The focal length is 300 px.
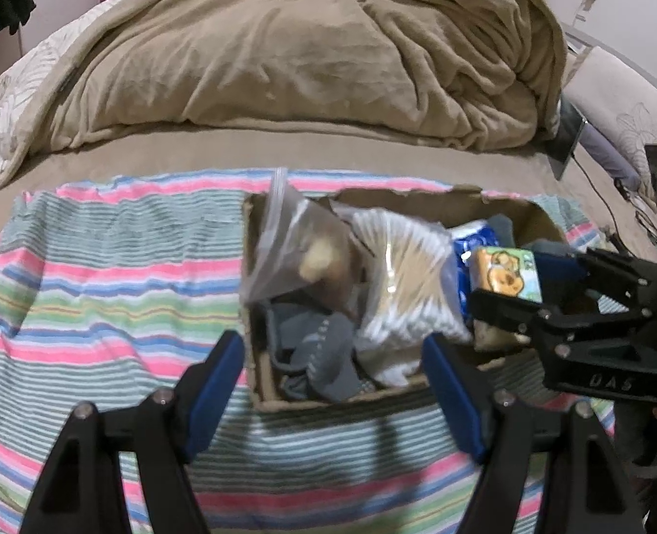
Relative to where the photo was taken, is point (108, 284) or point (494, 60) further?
point (494, 60)

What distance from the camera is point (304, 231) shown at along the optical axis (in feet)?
0.50

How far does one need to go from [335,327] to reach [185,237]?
0.18m

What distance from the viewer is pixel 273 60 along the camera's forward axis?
314 millimetres

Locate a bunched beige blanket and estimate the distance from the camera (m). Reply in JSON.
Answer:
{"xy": [308, 52], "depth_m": 0.318}

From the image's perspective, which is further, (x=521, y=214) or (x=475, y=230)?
(x=521, y=214)

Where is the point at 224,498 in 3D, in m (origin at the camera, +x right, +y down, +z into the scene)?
(-0.061, 0.135, 0.128)

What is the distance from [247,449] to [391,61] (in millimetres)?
466

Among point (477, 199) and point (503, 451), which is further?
point (477, 199)

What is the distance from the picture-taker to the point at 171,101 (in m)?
0.32

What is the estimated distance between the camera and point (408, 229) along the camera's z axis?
156 millimetres

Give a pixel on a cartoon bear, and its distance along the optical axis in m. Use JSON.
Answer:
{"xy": [504, 277], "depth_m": 0.157}

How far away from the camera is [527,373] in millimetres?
197

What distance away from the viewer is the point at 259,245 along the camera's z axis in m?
0.14

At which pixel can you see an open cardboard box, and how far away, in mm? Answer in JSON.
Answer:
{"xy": [431, 199], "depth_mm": 204}

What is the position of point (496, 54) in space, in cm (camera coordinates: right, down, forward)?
(27.5, -34.6, 34.0)

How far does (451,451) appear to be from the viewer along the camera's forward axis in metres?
0.17

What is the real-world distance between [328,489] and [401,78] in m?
0.47

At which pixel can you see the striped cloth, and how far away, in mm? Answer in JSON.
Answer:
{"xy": [88, 287], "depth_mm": 198}

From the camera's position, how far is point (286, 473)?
146 mm

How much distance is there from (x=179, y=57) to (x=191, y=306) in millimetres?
325
